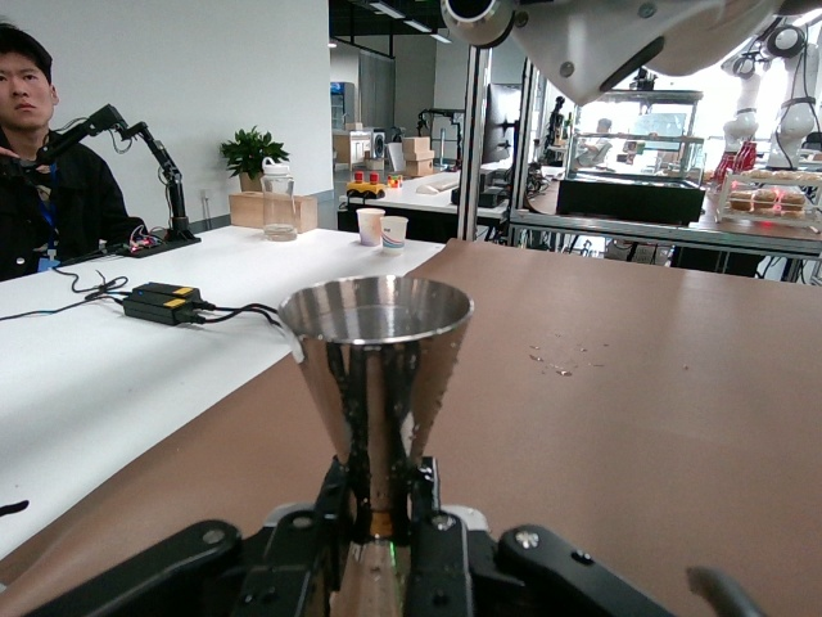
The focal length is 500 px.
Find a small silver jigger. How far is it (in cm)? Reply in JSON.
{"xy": [369, 404], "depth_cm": 11.0}
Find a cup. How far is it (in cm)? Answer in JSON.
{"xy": [369, 217], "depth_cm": 127.4}
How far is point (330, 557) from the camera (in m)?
0.12
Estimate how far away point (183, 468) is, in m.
0.46
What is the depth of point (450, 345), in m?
0.11
